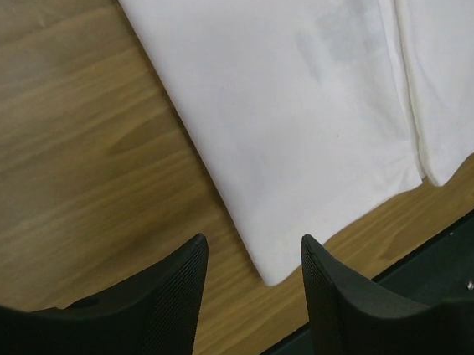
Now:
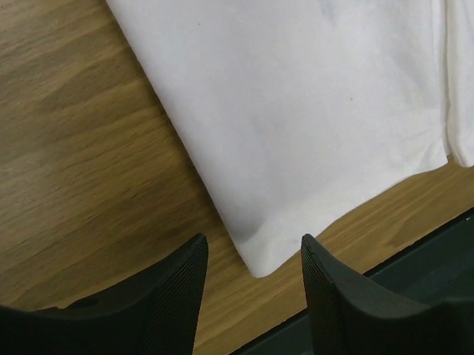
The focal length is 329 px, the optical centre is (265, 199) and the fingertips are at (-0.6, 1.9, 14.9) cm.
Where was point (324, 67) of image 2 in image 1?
[315, 113]
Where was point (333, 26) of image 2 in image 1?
[319, 83]
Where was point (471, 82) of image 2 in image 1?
[433, 118]
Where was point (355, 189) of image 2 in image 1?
[347, 208]
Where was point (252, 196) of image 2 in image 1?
[263, 214]
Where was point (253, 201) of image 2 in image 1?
[264, 218]
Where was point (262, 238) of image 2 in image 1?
[272, 249]
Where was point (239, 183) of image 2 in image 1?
[253, 204]
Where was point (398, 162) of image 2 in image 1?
[381, 184]
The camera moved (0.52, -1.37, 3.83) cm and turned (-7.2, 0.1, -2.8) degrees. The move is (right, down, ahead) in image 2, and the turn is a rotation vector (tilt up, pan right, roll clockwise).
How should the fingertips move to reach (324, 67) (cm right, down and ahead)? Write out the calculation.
Same point in image 1: (315, 113)
Lens distortion: small
Corrected for the turn = (315, 113) rotated by (7.2, -0.1, 2.8) degrees = (322, 70)
Shift in y = 70 - 67 = 3 px, too small to triangulate
Estimated depth ≈ 14.0 cm
Right of the camera = (x - centre x) × depth / focal length = (324 - 265) × 14.0 / 329 = 2.5 cm
Down from the camera = (y - centre y) × depth / focal length = (67 - 199) × 14.0 / 329 = -5.6 cm
Offset = (right, down, depth) - fingertips = (2.5, -5.6, 14.0) - (-0.6, 1.9, 14.9) = (3.1, -7.5, -0.9) cm
Is that point where the fingertips would close? no
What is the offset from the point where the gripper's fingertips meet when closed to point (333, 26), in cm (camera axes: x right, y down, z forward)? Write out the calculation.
Same point in image 1: (319, 83)
Lens distortion: small, but the point shifts too little to triangulate reliably
Estimated depth ≈ 13.3 cm
Right of the camera = (x - centre x) × depth / focal length = (333 - 265) × 13.3 / 329 = 2.7 cm
Down from the camera = (y - centre y) × depth / focal length = (26 - 199) × 13.3 / 329 = -7.0 cm
Offset = (right, down, depth) - fingertips = (2.7, -7.0, 13.3) - (-0.6, 1.9, 14.9) = (3.3, -8.9, -1.6) cm
Is that point where the fingertips would close? no
